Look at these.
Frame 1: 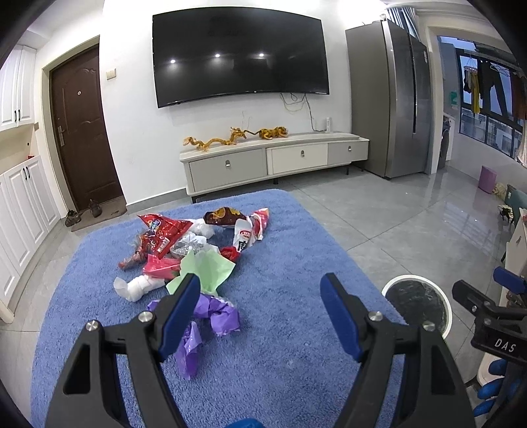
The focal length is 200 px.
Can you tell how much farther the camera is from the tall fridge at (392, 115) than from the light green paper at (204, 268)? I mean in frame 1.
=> About 117 centimeters.
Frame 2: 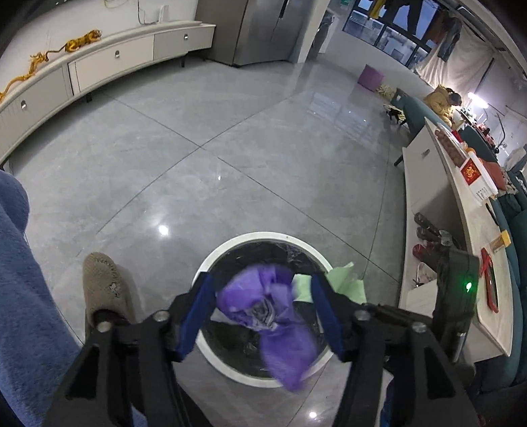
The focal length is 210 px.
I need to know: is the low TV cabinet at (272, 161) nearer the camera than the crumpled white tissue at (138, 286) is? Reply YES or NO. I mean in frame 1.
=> NO.
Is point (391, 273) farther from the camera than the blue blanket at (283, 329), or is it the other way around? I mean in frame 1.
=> Point (391, 273).
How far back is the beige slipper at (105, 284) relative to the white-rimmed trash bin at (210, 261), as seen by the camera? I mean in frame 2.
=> About 6 centimeters.
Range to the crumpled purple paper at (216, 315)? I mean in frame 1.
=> About 20 centimeters.
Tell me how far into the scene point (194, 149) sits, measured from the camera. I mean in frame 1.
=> About 145 centimeters.
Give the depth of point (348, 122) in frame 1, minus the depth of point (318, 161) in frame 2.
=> 102 centimeters.
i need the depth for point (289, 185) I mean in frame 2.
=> About 79 centimeters.
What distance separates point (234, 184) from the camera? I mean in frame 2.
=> About 73 centimeters.
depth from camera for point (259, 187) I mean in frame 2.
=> About 75 centimeters.
